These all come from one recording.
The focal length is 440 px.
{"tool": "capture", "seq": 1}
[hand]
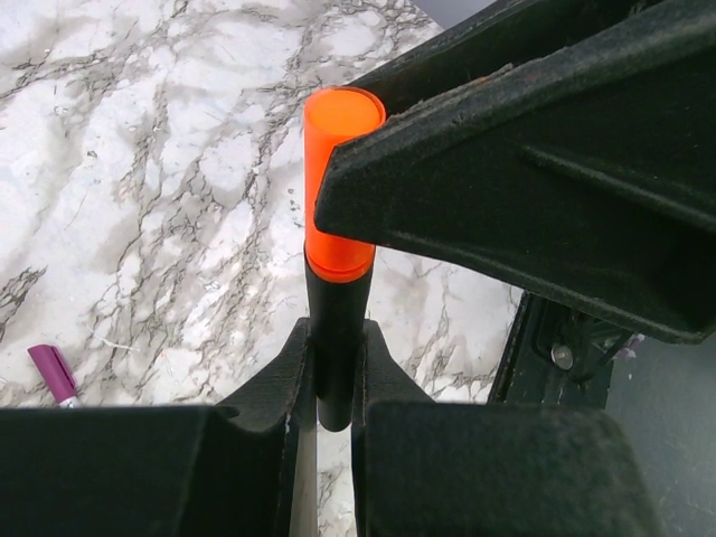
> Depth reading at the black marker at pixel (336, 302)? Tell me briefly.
4.2 inches, roughly.
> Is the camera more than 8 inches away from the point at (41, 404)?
Yes
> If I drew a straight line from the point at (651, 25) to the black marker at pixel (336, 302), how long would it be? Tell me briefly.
Close to 3.0 inches.
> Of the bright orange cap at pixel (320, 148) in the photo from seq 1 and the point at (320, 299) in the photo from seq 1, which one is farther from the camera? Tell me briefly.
The point at (320, 299) in the photo from seq 1.
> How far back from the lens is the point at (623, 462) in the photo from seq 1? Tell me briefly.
Around 1.2 inches.
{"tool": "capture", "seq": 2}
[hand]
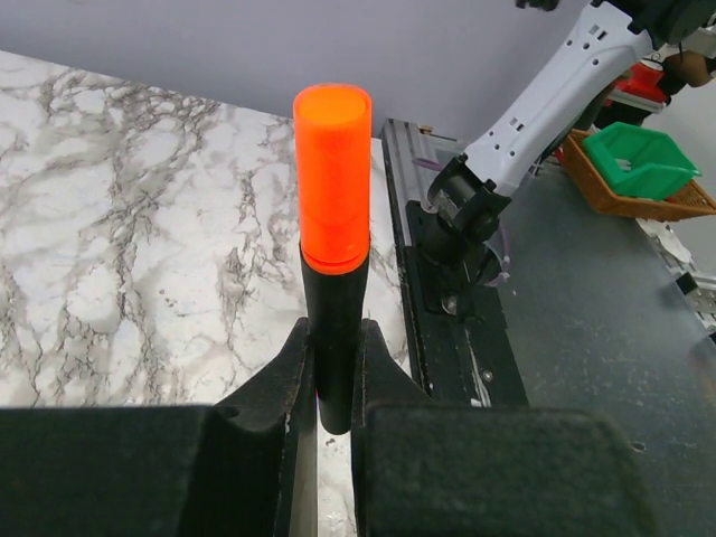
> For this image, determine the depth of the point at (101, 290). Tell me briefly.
The camera is 17.3 inches from the point at (101, 290).
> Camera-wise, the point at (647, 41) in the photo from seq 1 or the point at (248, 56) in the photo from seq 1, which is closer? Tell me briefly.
The point at (647, 41) in the photo from seq 1 is the nearer one.
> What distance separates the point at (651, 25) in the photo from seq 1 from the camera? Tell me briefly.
The depth is 2.5 inches.
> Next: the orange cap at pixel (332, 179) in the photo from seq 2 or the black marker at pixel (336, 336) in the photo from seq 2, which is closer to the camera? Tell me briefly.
Closer: the orange cap
